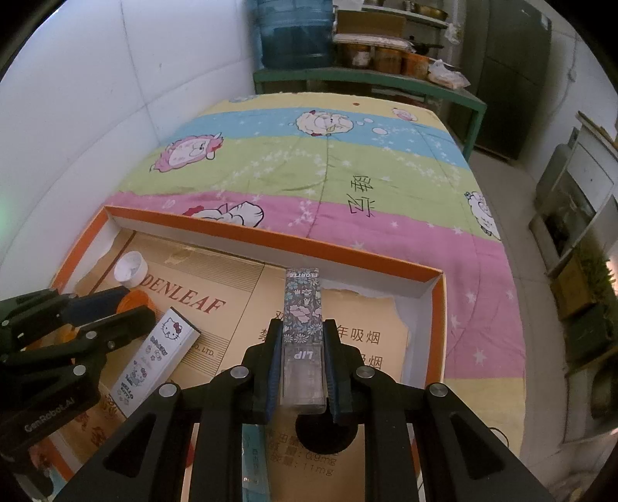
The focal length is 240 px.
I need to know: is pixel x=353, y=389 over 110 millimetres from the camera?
No

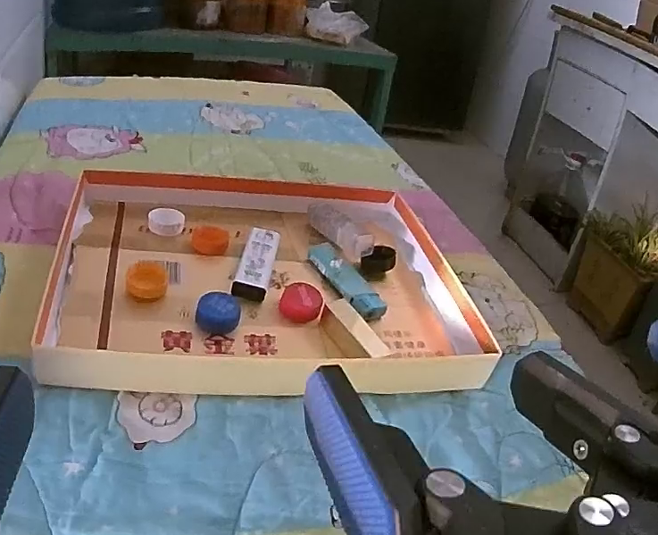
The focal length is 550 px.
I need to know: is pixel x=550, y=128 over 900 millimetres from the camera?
Yes

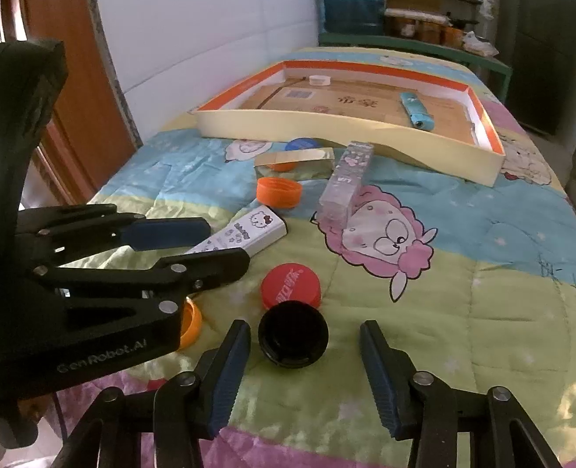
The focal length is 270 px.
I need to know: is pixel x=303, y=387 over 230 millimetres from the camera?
No

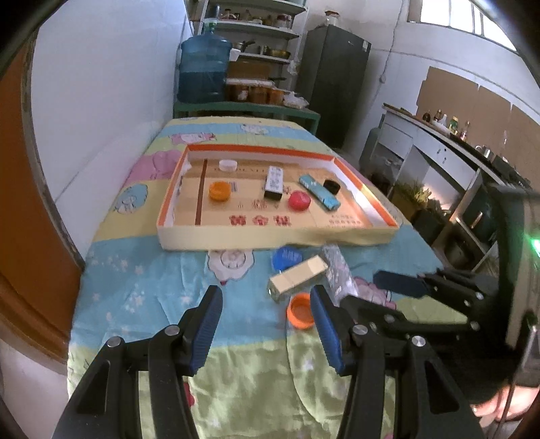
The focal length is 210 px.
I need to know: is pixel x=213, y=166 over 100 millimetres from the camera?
Yes

